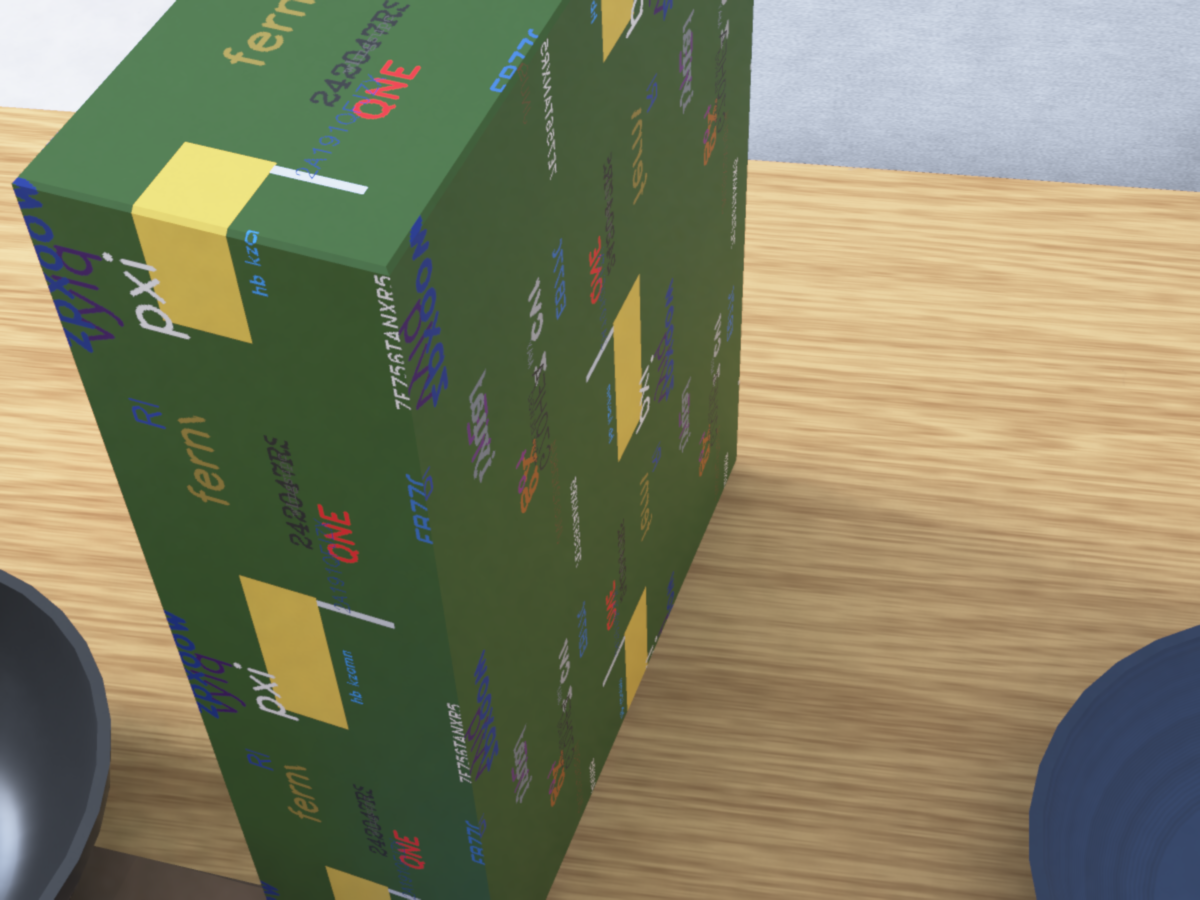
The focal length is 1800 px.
**Give me the depth of the point at x=360, y=858. Measure in centimeters. Leave out the unit.**
38.0

**Give me the depth of the point at x=290, y=832. Measure in centimeters. Leave out the unit.**
38.4

**Give me the depth of the point at x=691, y=811. Measure in centimeters. Leave out the unit.**
43.5

**Give me the depth of the point at x=200, y=495. Measure in centimeters. Leave out the unit.**
29.9

**Give me the depth of the point at x=379, y=699. Measure in centimeters. Leave out the unit.**
32.7

